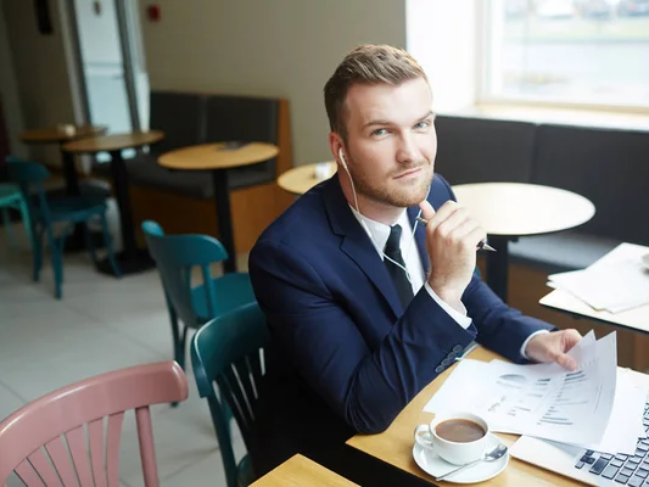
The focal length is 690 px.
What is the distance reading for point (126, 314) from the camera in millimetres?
3819

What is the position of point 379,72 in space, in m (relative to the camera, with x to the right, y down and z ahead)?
(0.10, -0.30, 1.22)

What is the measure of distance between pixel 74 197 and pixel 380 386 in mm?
3819

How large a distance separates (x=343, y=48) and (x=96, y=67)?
11.8ft

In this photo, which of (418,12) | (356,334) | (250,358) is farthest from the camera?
(418,12)

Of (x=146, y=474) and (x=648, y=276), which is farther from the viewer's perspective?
(x=648, y=276)

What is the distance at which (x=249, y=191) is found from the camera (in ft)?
14.9

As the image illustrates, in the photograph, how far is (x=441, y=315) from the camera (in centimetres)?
113

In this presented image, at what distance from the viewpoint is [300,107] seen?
15.3 feet

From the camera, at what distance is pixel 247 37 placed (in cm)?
496

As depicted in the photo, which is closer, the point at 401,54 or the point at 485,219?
the point at 401,54

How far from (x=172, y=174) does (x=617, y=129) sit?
9.84 ft

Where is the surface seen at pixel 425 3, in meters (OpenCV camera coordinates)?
(0.56, -1.34, 3.84)

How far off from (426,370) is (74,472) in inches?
28.4

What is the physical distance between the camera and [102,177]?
546cm

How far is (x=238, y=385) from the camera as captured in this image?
1.59 m

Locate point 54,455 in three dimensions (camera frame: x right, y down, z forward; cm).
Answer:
(-48, 38, 122)

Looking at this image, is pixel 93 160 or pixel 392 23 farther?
pixel 93 160

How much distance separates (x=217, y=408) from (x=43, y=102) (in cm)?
706

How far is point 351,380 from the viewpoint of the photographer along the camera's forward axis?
118 centimetres

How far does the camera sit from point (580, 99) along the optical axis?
3.83 metres

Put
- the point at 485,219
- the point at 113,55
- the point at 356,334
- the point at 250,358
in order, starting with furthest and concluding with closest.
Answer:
the point at 113,55 > the point at 485,219 > the point at 250,358 > the point at 356,334

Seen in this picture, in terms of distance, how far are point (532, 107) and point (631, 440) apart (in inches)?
127
